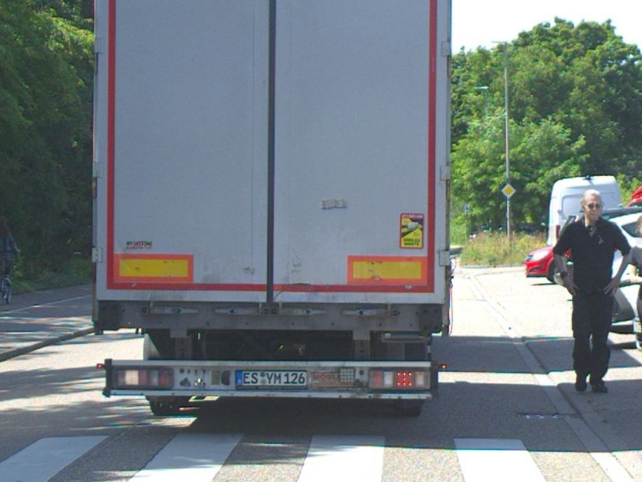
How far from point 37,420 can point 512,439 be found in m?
4.39

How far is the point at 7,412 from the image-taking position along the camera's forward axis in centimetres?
2192

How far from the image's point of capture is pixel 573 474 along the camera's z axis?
52.7 feet

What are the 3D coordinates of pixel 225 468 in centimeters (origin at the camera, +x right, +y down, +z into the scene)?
(-60, 142, 1605)

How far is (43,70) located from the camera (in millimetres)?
61187

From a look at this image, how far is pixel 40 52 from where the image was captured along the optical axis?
5873cm

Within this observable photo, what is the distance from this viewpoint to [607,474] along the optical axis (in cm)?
1603

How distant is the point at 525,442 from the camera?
717 inches

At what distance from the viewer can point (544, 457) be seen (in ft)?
56.3

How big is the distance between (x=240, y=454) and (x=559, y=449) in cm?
228

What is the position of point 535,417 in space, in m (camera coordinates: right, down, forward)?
(1.74, 1.42, 20.58)

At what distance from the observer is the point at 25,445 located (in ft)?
60.1

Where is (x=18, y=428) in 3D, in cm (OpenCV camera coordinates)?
(-237, 146, 1993)

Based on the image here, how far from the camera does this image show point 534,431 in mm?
19070

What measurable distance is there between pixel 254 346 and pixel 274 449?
3.81m

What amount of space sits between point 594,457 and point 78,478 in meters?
3.71
